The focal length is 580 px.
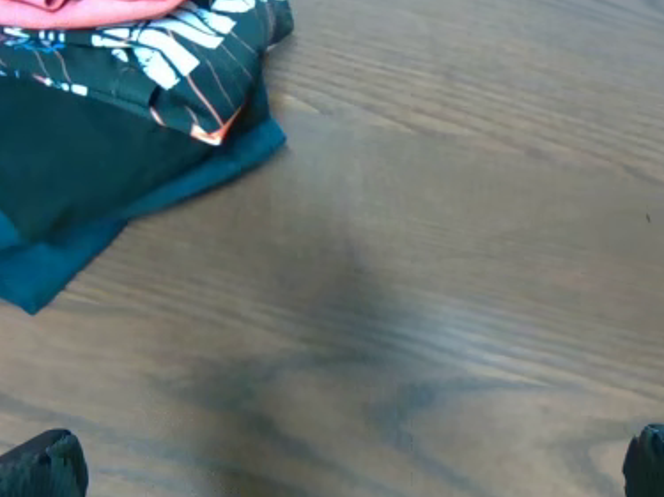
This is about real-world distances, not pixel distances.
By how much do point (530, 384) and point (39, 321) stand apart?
285 mm

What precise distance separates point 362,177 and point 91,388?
215 mm

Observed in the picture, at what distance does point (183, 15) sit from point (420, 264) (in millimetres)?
201

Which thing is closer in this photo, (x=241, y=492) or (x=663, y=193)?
(x=241, y=492)

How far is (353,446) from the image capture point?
0.31 metres

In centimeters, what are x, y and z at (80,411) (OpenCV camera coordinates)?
(-13.1, 8.5, 30.5)

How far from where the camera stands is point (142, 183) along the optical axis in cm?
31.5

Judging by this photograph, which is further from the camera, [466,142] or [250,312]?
[466,142]

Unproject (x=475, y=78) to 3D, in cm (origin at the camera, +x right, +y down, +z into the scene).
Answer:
(11.8, -13.9, 46.7)

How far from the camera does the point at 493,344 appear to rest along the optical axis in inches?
13.76

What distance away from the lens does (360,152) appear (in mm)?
414

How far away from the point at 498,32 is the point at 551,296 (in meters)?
0.26

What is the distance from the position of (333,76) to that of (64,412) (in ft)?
0.98

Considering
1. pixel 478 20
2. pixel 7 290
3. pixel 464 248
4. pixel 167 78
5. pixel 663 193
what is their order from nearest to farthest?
pixel 167 78 → pixel 7 290 → pixel 464 248 → pixel 663 193 → pixel 478 20

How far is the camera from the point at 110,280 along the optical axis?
1.130ft

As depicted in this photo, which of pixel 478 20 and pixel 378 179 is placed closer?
pixel 378 179

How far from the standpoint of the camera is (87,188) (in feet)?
0.99

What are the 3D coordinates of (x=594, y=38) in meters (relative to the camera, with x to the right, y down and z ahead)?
(0.239, -0.192, 0.511)

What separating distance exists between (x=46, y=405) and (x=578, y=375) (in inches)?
11.89

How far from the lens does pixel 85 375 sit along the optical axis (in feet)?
1.03

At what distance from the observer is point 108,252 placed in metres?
0.35

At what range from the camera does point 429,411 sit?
0.32 metres

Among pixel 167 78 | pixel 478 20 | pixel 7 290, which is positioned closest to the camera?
pixel 167 78
